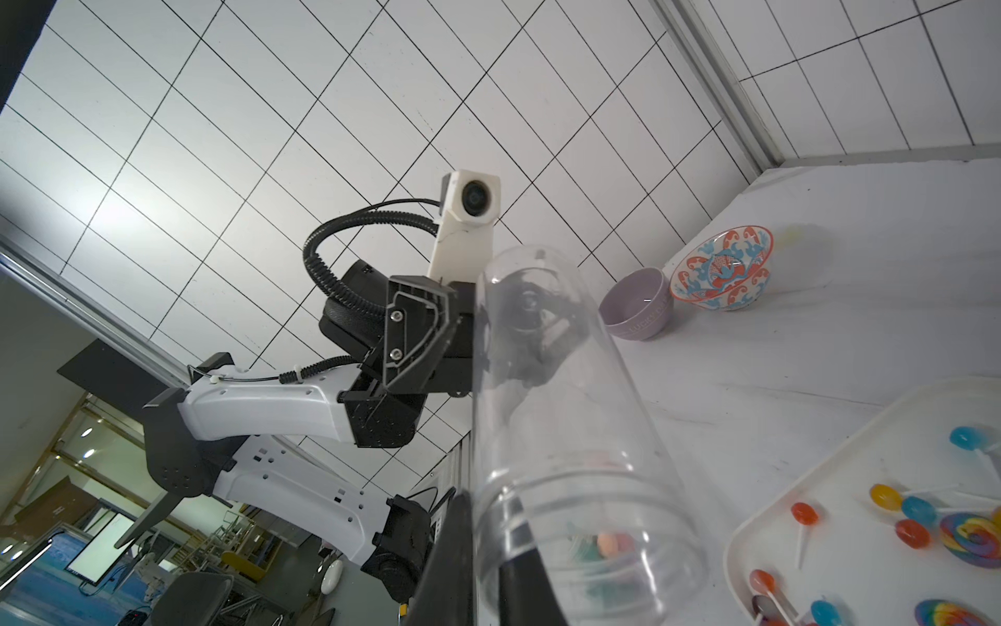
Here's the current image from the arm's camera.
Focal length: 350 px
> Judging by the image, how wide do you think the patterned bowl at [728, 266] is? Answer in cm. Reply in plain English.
The true width of the patterned bowl at [728, 266] is 11.5 cm.
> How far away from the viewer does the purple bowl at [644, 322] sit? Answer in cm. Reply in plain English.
The distance between the lens and the purple bowl at [644, 322] is 49.4 cm.
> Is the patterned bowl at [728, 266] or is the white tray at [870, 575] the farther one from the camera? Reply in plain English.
As for the patterned bowl at [728, 266] and the white tray at [870, 575], the farther away is the patterned bowl.
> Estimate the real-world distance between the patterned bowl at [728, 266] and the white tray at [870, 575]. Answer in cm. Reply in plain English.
The actual distance between the patterned bowl at [728, 266] and the white tray at [870, 575] is close to 34.6 cm.
